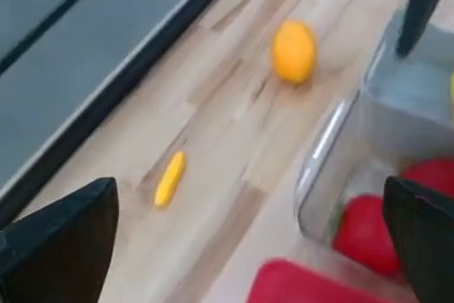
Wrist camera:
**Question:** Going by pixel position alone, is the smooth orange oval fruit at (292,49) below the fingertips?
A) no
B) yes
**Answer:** A

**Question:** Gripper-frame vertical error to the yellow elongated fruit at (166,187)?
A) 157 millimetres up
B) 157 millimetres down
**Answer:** B

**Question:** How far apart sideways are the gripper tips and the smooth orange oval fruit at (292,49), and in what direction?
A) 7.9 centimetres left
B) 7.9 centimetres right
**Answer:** B

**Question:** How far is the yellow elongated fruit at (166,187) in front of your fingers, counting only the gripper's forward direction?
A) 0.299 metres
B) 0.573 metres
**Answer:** A

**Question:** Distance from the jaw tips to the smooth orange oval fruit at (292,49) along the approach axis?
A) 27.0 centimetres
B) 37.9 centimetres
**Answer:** B

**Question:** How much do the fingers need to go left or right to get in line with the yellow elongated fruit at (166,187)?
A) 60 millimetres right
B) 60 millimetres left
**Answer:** B

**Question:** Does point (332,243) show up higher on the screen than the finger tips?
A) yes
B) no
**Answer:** B

